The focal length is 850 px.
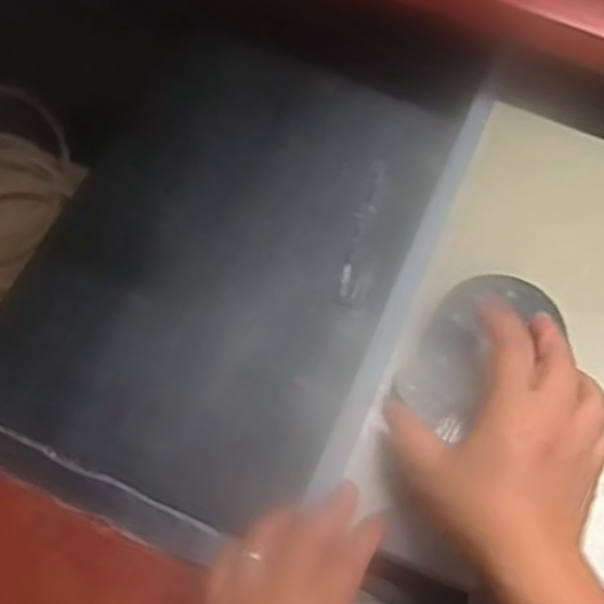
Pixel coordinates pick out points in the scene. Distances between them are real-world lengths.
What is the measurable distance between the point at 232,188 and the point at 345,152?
89mm

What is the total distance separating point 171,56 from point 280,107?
3.57 inches

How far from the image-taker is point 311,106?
2.122 ft

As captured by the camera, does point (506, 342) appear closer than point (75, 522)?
Yes

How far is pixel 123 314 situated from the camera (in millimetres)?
556

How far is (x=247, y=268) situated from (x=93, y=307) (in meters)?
0.10

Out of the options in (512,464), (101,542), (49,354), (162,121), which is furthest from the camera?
(162,121)

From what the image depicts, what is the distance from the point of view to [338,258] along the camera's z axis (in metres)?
0.58

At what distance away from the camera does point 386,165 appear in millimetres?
615

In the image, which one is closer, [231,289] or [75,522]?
[75,522]

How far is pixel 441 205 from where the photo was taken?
558 millimetres

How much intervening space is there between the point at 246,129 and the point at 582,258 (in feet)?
0.84

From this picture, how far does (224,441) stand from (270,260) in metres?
0.13

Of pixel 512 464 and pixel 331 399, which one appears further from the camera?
pixel 331 399

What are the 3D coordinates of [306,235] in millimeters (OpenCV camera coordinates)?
(3, -45, 588)

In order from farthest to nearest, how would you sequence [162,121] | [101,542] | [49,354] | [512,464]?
[162,121] > [49,354] > [101,542] > [512,464]

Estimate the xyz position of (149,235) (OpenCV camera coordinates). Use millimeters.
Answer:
(-103, -44, 578)

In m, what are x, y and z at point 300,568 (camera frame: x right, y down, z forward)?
(-0.001, 0.137, 0.427)

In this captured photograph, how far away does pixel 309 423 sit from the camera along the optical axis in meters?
0.53

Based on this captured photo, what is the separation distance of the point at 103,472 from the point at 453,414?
0.705 ft

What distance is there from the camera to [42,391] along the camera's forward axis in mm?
537

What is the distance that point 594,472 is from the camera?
0.44 metres

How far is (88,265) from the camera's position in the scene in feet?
1.86
